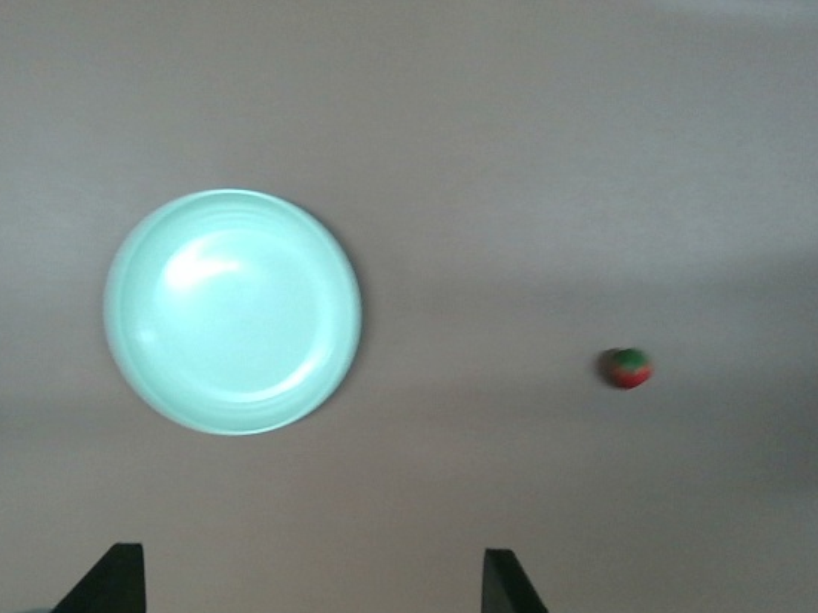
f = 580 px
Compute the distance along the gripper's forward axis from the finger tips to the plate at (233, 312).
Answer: 32.5 centimetres
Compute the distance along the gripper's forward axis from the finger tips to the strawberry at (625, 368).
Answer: 33.1 centimetres
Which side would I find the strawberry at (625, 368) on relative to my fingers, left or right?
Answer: right
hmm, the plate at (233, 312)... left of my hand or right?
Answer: left
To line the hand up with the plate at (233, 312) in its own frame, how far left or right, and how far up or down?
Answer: left 8.8 centimetres and up 7.6 centimetres
